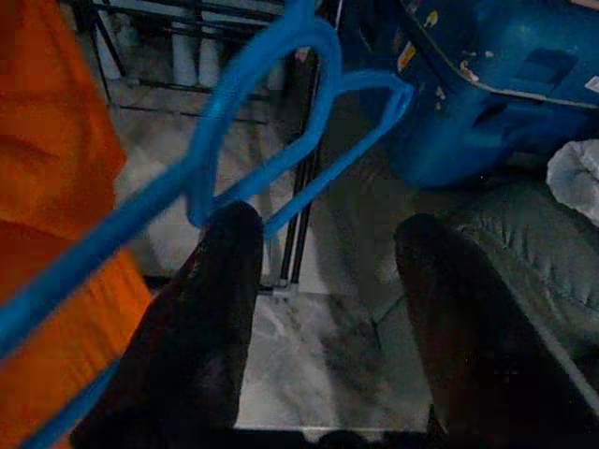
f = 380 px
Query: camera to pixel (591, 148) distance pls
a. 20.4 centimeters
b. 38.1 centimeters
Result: b
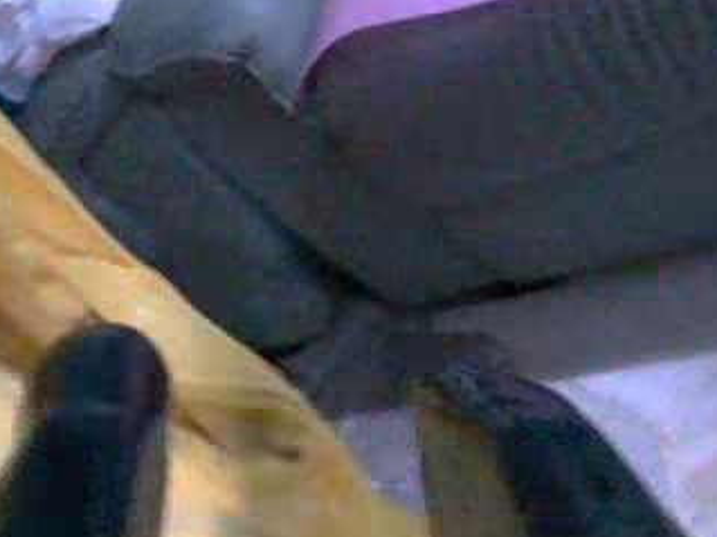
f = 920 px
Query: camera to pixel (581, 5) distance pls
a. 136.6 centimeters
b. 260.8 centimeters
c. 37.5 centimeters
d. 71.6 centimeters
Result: d
